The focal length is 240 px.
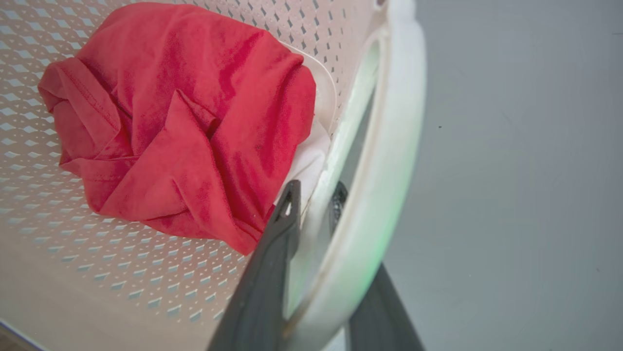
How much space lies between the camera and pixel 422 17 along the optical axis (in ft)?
0.774

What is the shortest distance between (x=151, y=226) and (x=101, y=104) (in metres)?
0.117

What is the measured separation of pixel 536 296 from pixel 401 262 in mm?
132

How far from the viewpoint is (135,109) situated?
201 mm

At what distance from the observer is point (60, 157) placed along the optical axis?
219 mm

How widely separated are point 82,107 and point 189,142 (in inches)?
4.44

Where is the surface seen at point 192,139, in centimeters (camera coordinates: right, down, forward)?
(-9.3, -2.6, 19.0)

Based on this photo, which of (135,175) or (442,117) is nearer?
(135,175)

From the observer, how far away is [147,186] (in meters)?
0.194

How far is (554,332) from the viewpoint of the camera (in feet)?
0.717

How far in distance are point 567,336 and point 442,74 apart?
28.4 cm

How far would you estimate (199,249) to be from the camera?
0.657 feet

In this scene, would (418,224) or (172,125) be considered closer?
(172,125)

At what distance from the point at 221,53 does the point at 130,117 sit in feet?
0.324

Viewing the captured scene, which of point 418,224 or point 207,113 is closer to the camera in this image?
point 207,113

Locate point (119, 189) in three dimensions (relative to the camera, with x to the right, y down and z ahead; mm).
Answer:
(-158, 14, 196)

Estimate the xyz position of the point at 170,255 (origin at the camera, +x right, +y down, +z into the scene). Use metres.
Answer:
(-0.111, 0.066, 0.189)

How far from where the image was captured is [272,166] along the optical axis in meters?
0.201

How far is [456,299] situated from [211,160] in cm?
26.4

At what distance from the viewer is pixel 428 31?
0.236 m

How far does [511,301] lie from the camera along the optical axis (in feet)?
0.743
